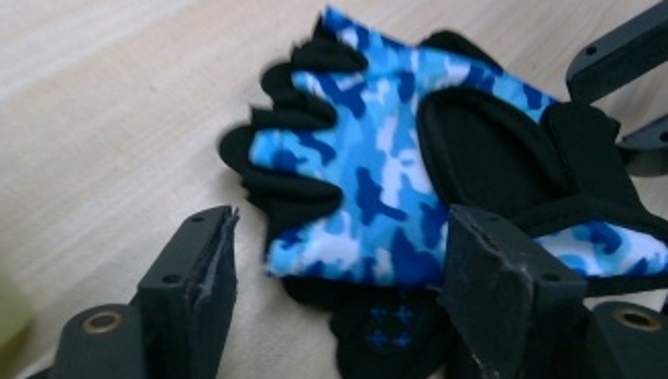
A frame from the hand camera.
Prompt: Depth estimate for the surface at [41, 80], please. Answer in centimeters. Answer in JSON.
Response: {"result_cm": 13.3}

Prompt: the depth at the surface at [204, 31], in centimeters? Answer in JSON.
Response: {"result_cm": 15.9}

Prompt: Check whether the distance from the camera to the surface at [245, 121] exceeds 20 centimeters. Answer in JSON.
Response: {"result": false}

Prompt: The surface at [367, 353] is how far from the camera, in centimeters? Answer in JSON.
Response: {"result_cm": 11.3}

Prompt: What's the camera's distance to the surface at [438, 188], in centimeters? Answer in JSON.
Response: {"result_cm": 11.7}

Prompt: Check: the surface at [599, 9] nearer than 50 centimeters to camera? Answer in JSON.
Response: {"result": true}

